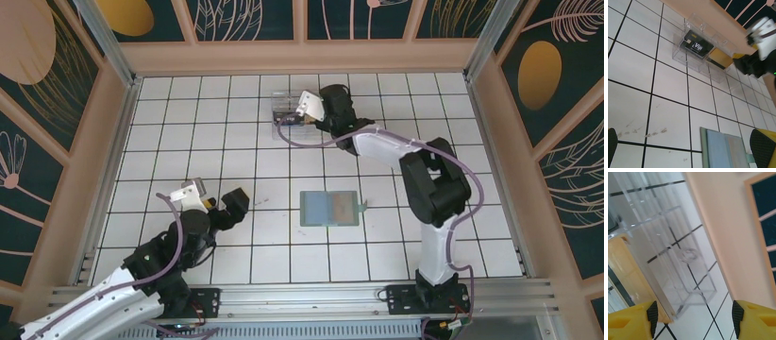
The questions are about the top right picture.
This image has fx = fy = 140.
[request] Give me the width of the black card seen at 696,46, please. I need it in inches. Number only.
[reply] 2.0
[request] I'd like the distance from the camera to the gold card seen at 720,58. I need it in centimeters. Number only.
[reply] 43.6
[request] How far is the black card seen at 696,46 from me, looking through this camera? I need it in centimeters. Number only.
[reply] 39.9
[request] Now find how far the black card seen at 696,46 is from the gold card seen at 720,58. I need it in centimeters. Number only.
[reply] 9.4
